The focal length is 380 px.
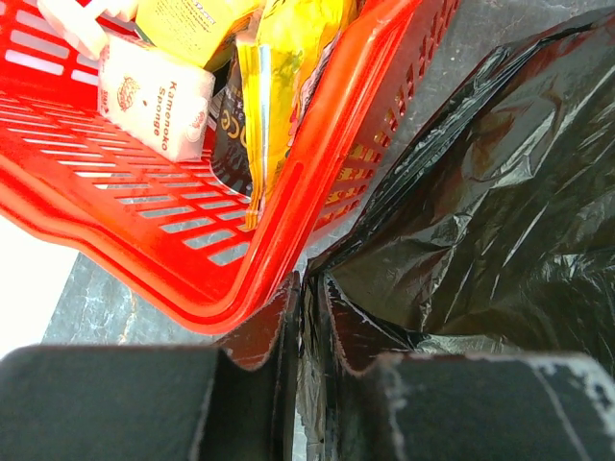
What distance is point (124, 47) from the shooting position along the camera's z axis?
293mm

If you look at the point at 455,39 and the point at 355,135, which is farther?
the point at 455,39

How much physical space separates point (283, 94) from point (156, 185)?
16.8 centimetres

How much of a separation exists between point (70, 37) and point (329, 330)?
325 millimetres

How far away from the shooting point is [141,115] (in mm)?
300

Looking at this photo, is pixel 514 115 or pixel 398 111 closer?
pixel 514 115

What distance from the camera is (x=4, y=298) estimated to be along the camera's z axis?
0.471 m

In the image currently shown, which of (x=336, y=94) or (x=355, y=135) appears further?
(x=355, y=135)

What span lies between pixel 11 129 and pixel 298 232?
209 millimetres

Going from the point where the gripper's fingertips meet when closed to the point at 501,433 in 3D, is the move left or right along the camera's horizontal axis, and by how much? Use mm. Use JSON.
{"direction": "right", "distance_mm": 17}

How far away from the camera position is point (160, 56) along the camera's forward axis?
0.932 feet

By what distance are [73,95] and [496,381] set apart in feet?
1.320

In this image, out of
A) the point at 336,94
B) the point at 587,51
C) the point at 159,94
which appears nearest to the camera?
the point at 336,94

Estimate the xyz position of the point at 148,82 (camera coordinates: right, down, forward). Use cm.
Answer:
(-12.7, -11.5, 28.7)

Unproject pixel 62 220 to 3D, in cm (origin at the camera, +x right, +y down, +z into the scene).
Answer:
(-11.2, -0.5, 16.6)

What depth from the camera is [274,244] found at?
13.1 cm

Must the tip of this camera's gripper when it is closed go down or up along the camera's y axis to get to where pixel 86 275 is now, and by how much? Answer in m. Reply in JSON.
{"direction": "down", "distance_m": 0.037}

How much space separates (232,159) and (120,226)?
0.437ft

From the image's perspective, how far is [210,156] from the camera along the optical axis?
313 millimetres

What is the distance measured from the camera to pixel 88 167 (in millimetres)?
220

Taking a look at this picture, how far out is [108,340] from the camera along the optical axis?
0.483 m

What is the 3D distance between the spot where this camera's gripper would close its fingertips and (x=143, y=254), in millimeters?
71

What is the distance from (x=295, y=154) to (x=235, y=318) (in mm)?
63

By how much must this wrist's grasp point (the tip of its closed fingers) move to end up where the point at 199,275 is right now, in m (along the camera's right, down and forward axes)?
(-0.046, -0.001, 0.010)

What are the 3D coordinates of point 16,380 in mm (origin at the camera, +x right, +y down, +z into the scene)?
(-26, 13, 32)

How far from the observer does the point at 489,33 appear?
31.8 centimetres

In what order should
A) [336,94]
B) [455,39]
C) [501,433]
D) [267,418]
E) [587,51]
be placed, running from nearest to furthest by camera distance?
1. [501,433]
2. [267,418]
3. [336,94]
4. [587,51]
5. [455,39]
